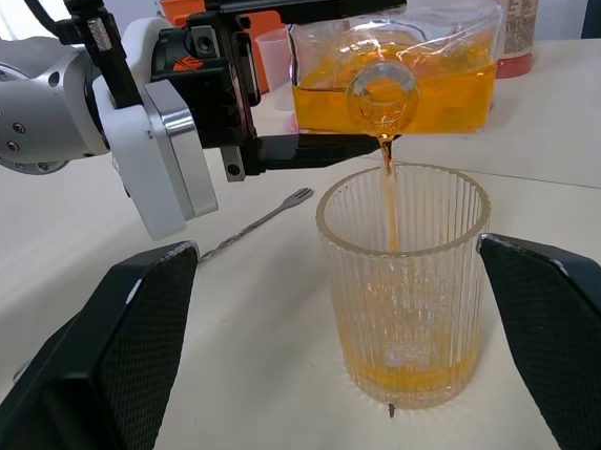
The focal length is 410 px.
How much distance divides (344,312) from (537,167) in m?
0.249

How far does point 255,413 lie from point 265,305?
0.245ft

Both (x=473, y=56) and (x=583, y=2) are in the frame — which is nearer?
(x=473, y=56)

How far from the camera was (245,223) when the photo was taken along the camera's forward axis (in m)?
0.352

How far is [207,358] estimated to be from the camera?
0.240 m

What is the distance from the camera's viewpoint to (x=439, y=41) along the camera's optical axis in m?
0.168

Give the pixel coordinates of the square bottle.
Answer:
(388, 64)

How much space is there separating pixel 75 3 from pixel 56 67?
5.2cm

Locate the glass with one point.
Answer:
(403, 288)

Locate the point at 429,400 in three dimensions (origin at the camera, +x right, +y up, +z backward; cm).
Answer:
(6.1, -8.3, -19.4)

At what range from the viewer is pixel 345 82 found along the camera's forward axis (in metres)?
0.174

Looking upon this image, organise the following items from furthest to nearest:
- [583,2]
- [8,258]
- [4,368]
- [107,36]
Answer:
[583,2] > [8,258] > [4,368] > [107,36]

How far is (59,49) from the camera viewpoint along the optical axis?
185 millimetres

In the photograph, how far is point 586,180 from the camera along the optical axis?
306 mm

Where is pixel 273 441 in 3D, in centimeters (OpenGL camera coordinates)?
(-1.3, -10.2, -19.5)

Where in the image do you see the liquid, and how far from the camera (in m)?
(388,197), 0.198 m

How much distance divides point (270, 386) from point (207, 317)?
0.233 ft

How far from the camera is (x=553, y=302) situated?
0.240 ft

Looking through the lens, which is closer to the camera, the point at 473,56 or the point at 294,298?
the point at 473,56

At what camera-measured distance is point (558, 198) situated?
0.296 meters
